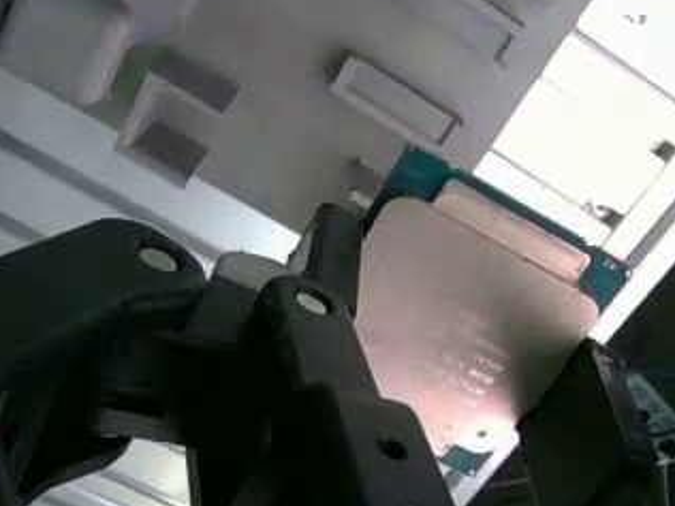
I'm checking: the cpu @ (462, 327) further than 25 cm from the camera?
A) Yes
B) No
B
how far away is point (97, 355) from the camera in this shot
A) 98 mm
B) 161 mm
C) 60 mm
A
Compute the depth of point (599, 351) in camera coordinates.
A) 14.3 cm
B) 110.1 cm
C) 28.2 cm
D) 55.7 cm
A
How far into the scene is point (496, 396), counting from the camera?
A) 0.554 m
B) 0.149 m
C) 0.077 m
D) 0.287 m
B
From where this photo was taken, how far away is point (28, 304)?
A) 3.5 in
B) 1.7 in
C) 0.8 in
A
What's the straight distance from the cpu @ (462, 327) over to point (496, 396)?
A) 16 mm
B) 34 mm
A
